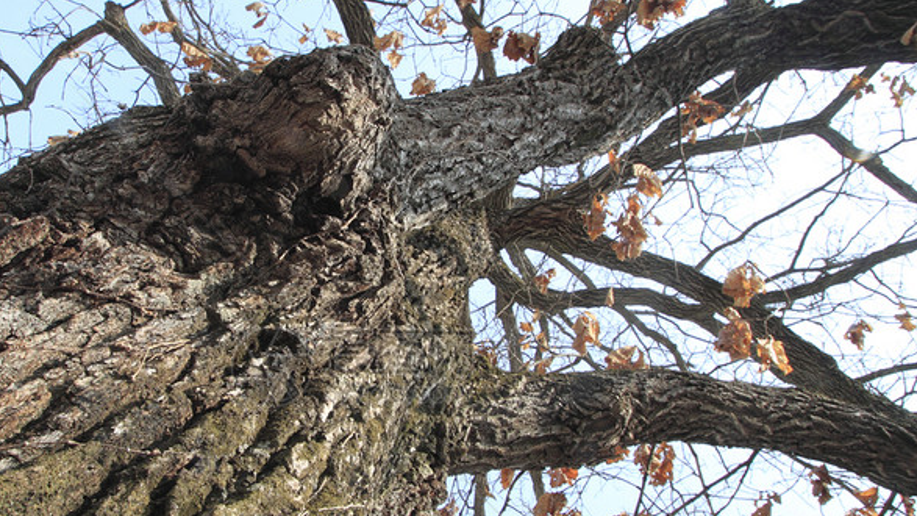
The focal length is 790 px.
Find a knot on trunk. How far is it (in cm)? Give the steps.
Position in the image: (302, 121)
Endpoints: (194, 132), (389, 113)
Size in pixels = √((389 − 194)² + (132 − 113)²) = 196 px
Real size ≈ 30.0 cm
Depth = focal length × real size / size in pixels = 790 × 30.0 / 196 = 120.9 cm
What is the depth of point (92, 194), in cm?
119.5
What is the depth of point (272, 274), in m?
1.216
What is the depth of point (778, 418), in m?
1.533
